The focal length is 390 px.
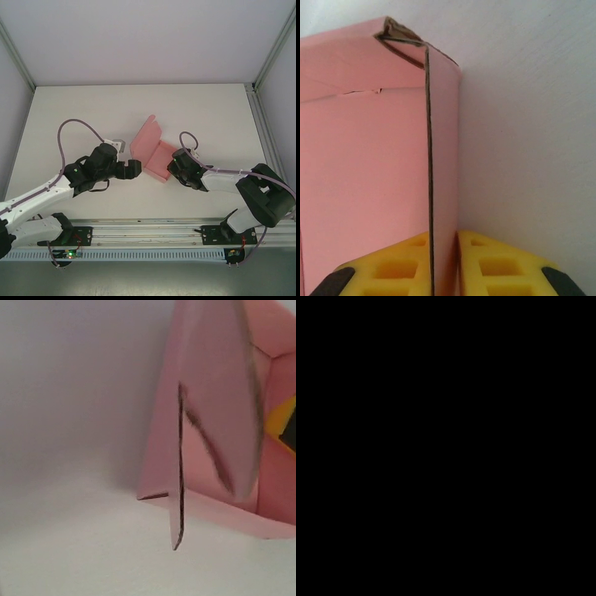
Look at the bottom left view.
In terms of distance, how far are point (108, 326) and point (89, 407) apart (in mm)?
60

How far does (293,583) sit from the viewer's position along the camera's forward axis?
26.7 cm

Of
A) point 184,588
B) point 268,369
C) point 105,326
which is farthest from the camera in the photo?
point 268,369

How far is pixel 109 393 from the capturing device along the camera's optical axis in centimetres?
25.2

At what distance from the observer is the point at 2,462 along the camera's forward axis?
21.6cm

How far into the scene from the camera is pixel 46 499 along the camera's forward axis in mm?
219

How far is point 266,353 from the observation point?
0.314m

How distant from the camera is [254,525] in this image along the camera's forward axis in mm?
238

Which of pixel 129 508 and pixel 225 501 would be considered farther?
pixel 225 501

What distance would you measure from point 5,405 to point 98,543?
0.308 feet

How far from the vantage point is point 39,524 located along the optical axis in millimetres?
214

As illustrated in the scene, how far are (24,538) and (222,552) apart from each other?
123 millimetres

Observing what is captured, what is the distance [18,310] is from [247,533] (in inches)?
8.01

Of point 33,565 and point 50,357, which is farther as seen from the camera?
point 50,357

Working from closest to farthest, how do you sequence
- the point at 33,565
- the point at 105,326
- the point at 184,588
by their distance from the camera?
the point at 33,565, the point at 184,588, the point at 105,326

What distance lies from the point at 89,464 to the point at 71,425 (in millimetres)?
26

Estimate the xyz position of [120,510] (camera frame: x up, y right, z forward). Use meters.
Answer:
(-0.037, -0.016, 0.233)

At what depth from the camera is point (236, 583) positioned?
9.80 inches

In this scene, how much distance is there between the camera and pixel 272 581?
26.0 centimetres

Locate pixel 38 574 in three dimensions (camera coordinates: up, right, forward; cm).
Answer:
(-6.6, -5.7, 20.5)

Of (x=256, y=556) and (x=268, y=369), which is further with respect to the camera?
(x=268, y=369)

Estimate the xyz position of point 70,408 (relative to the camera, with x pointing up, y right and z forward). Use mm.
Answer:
(24, -46, 239)

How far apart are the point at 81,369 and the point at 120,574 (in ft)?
0.415
